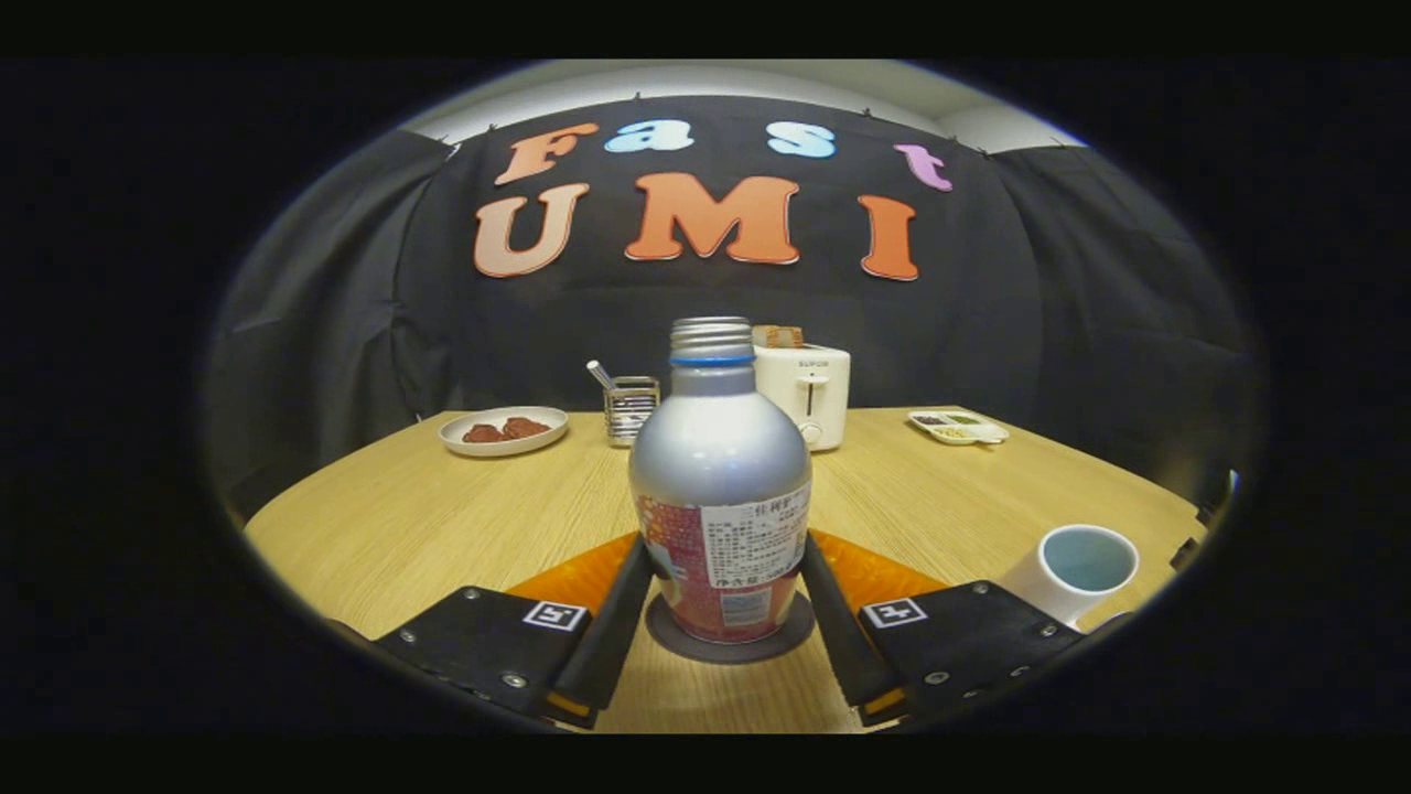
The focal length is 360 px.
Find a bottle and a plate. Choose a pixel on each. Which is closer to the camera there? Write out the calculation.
Bottle: pixel (718, 464), depth ≈ 10.3 cm
Plate: pixel (551, 417), depth ≈ 58.7 cm
Compare the depths: 10.3 < 58.7
Closer: bottle
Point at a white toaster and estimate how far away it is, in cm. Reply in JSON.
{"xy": [800, 373], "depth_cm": 44.6}
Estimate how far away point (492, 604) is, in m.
0.071
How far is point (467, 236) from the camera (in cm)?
73.2
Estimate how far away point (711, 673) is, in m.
0.131
